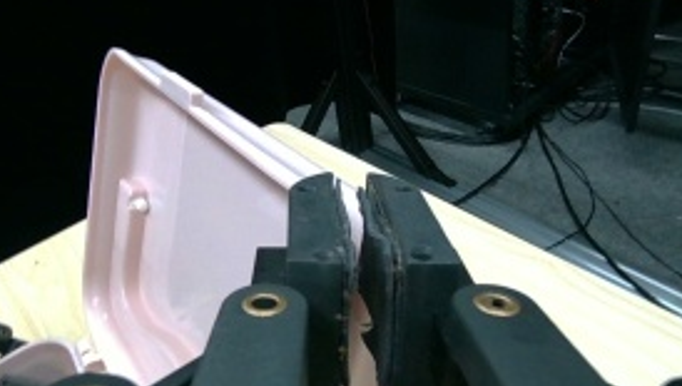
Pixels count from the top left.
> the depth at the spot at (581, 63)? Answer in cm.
187.0 centimetres
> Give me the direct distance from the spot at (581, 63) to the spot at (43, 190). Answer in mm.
1695 millimetres
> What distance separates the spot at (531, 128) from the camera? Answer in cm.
176.8 centimetres
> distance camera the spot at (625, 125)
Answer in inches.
58.8 inches
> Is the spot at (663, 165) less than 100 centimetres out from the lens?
No
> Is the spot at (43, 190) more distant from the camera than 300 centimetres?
No
